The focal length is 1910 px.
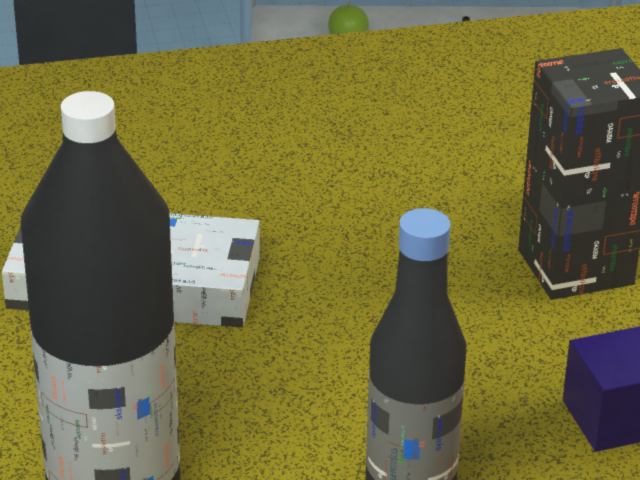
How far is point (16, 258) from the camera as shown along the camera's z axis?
142.6cm

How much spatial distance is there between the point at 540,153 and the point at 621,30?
405 millimetres

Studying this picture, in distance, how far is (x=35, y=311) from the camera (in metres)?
1.142

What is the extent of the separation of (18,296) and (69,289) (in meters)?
0.327

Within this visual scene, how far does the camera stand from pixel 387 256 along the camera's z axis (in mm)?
1495

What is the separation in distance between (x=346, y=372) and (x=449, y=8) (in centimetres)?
207.3

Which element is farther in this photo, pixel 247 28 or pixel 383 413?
pixel 247 28

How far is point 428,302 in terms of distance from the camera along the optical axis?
1.150 meters

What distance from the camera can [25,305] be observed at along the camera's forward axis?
1.431 m

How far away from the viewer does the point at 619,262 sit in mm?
1450

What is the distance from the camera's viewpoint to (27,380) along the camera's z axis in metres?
1.369

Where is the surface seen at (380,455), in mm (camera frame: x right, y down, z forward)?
(38, 137, 1216)

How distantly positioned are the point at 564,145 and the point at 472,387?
7.32 inches

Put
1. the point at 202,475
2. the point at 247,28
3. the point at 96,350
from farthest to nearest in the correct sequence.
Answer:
the point at 247,28, the point at 202,475, the point at 96,350

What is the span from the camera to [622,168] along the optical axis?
4.583ft

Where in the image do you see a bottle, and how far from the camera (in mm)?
(101, 307), 1116 mm

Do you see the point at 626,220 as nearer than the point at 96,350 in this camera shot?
No

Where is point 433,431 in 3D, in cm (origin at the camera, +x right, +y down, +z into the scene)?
(7.1, 12.0, 119.4)
